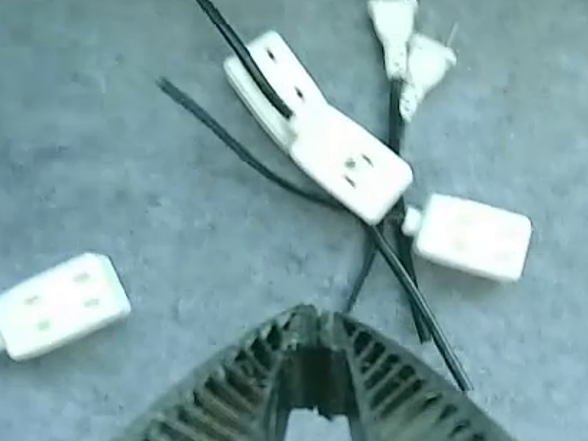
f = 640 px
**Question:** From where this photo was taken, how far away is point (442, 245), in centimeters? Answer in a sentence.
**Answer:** Measured from the camera, point (442, 245) is 28.5 cm away.

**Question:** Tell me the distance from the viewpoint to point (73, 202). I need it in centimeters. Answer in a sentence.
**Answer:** The depth of point (73, 202) is 31.3 cm.

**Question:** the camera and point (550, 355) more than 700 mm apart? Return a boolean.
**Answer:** False

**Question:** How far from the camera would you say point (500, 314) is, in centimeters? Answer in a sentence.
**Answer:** The camera is separated from point (500, 314) by 30.2 cm.

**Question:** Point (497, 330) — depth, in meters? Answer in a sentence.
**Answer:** From where the picture was taken, point (497, 330) is about 0.301 m away.

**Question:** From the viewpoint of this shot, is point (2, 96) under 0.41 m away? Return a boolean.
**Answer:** True

